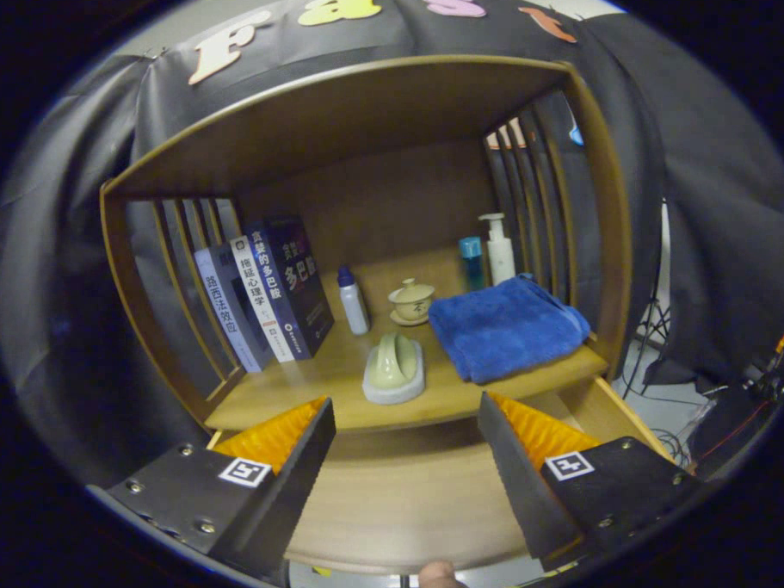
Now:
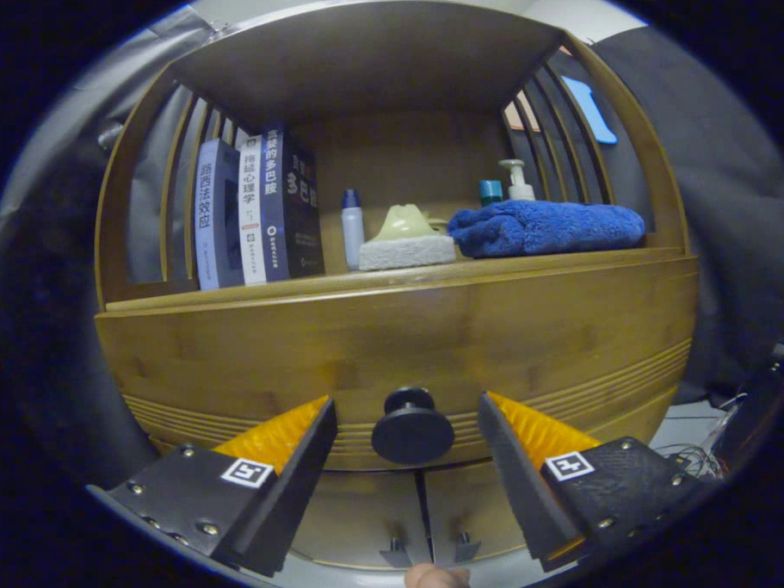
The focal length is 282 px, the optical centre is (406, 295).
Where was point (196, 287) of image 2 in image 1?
[244, 372]
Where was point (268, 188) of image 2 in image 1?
[273, 293]
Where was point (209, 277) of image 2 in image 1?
[251, 365]
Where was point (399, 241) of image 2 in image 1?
[388, 390]
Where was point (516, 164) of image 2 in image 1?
[495, 219]
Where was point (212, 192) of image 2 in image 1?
[226, 301]
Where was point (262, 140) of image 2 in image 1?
[249, 243]
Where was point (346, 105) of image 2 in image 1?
[318, 161]
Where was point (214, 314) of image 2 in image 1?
hidden
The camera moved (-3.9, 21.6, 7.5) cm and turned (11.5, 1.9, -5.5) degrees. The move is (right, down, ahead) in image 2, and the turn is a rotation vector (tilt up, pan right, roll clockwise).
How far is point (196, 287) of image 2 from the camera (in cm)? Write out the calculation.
Match in image 1: (244, 372)
Lens distortion: too large to triangulate
Depth by eye ≈ 29.3 cm
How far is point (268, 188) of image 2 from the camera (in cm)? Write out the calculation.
Match in image 1: (273, 293)
Lens distortion: too large to triangulate
Depth by eye ≈ 31.6 cm
